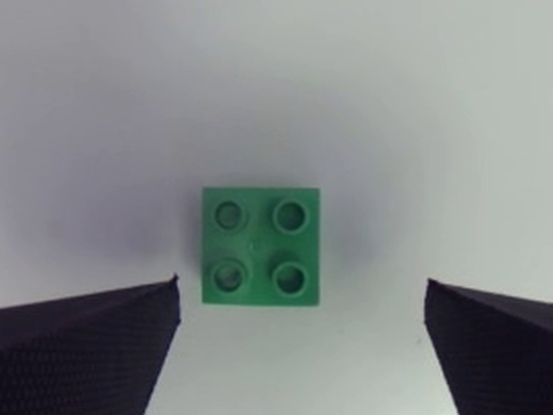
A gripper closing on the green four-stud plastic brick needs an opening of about 3 cm.
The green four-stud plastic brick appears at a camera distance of 12 cm.
